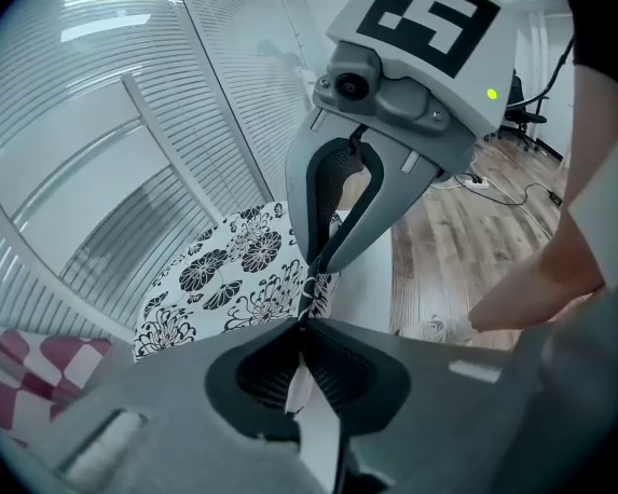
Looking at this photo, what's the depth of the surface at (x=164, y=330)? Its depth is about 19.5 centimetres.
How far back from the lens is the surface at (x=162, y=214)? Its depth is about 32.7 centimetres.
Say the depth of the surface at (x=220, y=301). Approximately 22.0 centimetres.
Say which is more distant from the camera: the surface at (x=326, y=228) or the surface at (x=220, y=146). The surface at (x=220, y=146) is farther.
